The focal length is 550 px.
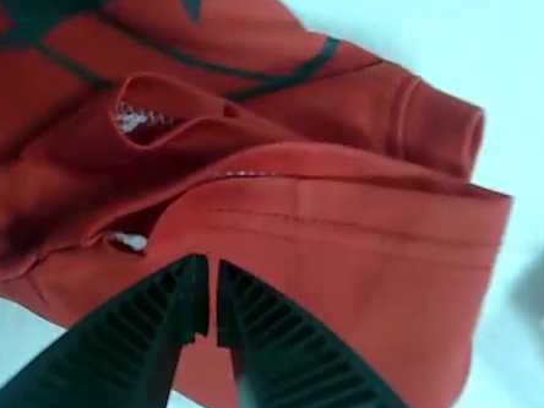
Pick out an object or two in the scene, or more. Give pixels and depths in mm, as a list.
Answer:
- red shirt [18,60]: 152 mm

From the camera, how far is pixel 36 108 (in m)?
0.153

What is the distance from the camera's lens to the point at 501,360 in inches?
7.51

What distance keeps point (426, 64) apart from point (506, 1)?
3.2cm

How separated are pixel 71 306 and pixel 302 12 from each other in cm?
10.9

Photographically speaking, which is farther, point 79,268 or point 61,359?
point 79,268

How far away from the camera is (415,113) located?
14.6 cm

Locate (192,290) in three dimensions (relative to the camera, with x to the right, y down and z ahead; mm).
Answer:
(-17, 19, 121)

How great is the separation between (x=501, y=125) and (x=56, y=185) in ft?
0.454

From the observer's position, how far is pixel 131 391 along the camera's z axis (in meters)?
0.088

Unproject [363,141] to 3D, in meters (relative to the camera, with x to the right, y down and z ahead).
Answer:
(0.024, -0.017, 0.148)

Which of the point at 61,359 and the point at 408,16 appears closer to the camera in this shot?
the point at 61,359

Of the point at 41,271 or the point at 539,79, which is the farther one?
the point at 539,79

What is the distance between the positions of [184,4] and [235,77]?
0.079 feet

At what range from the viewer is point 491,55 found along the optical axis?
180mm

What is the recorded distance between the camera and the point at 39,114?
0.501ft

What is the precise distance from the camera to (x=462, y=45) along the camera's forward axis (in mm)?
178

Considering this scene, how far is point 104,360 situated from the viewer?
0.094 metres
